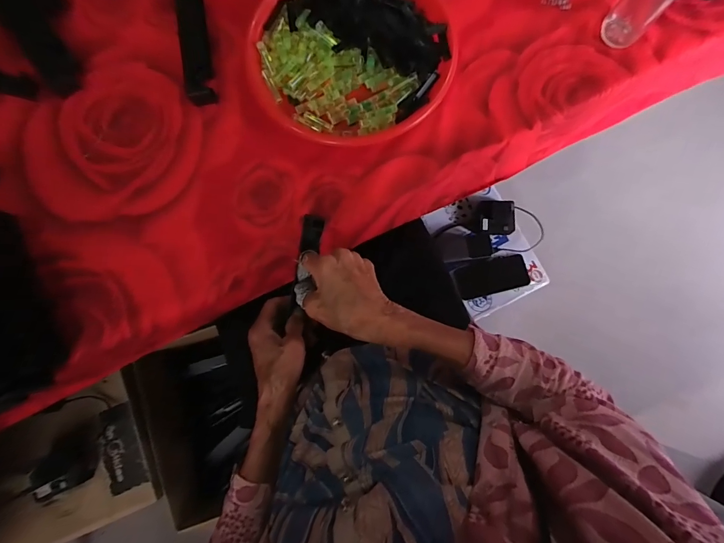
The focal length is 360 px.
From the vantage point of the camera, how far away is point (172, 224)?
1.466 feet

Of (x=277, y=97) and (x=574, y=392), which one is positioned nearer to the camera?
(x=574, y=392)

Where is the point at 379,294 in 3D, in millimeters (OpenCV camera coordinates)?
(18, 24, 374)

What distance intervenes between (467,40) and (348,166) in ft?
0.748

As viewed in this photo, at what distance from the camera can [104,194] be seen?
0.450 m

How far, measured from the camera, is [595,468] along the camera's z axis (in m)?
0.249

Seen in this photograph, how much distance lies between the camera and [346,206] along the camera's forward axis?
1.449ft

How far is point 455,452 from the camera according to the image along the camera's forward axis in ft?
1.020

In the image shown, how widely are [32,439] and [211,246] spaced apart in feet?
1.945

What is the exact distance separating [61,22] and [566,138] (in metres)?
0.742

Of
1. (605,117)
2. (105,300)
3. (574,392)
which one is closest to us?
(574,392)

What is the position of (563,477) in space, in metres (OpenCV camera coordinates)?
(0.137, 0.140, 0.248)

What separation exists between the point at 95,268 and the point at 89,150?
16.1cm

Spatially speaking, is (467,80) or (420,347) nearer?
(420,347)

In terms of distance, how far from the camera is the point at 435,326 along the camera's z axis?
0.375 metres

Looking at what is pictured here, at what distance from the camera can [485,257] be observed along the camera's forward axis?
80.2 centimetres

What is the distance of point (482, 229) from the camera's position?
82.4 cm

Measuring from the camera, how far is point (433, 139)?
0.452 m

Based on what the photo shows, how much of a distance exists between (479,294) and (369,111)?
515mm

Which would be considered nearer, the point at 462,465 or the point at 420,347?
the point at 462,465

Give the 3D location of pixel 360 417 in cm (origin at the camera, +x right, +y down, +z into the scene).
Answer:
(-0.1, 14.7, 36.6)

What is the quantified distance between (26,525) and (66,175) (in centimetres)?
62.2

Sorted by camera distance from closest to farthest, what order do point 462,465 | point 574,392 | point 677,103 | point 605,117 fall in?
point 462,465, point 574,392, point 605,117, point 677,103
